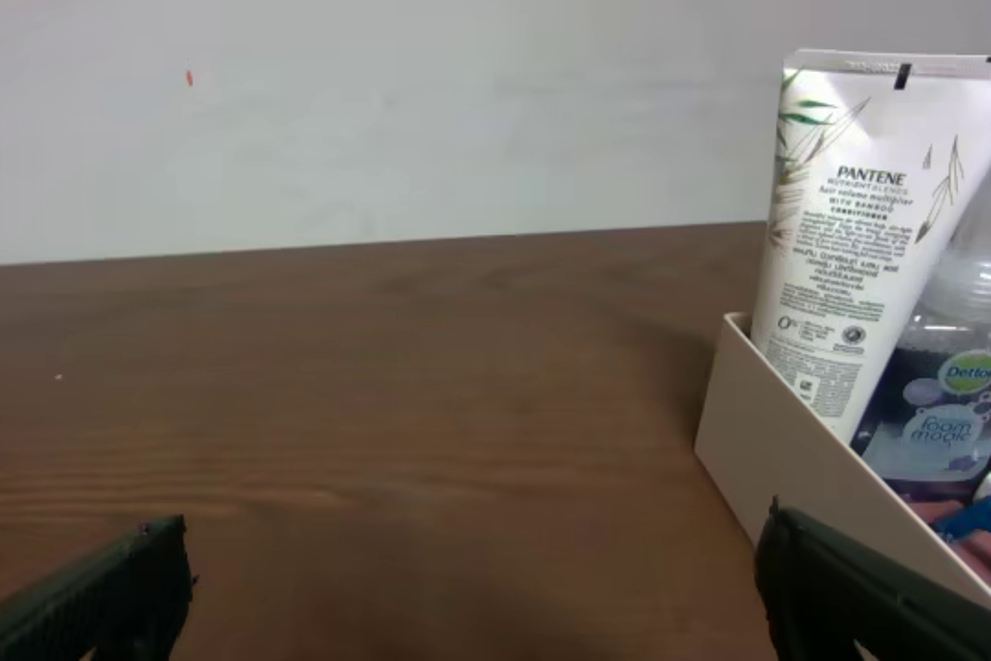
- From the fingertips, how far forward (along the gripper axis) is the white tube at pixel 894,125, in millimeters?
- 151 millimeters.
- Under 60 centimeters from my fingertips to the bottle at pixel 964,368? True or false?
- True
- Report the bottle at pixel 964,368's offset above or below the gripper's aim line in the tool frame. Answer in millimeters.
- Go 56 millimeters down.
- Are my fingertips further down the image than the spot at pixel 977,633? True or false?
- False.
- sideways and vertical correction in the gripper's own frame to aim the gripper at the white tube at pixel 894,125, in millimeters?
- Move 154 millimeters right and 46 millimeters up.
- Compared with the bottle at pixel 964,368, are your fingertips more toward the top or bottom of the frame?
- The fingertips are nearer the bottom of the frame than the bottle at pixel 964,368.
